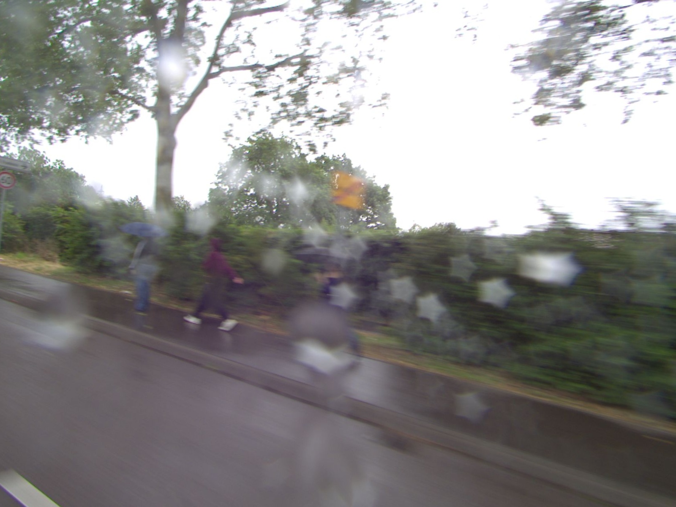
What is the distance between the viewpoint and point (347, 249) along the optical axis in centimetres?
1328

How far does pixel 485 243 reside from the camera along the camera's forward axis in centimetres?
687

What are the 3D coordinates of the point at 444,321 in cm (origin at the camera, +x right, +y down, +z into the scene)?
(175, 109, 692)

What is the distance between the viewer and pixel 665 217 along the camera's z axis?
5.59m

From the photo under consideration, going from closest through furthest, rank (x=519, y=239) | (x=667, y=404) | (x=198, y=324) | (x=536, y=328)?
(x=667, y=404) < (x=536, y=328) < (x=519, y=239) < (x=198, y=324)

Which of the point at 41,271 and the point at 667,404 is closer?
the point at 667,404

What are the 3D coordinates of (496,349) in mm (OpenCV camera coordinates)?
(2465, 1450, 6577)

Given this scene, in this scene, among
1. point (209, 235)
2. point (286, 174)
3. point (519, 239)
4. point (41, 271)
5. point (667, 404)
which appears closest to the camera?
point (667, 404)

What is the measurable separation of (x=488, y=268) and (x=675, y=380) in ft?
9.57

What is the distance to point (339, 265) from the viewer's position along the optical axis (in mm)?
6606

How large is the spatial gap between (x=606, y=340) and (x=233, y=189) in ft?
158

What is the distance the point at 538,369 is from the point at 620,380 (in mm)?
964

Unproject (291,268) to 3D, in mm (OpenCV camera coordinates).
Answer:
(-1067, 342, 9456)

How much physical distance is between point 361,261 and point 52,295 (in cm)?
834

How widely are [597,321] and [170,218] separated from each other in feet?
30.6

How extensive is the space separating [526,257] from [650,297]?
1559mm

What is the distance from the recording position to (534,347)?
20.2 ft

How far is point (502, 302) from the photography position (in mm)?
6257

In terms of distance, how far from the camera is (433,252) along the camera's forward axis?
720 centimetres

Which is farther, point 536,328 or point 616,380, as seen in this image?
point 536,328

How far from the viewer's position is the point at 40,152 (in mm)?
14688

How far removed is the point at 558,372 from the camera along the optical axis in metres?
5.96

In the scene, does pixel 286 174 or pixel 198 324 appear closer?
pixel 198 324
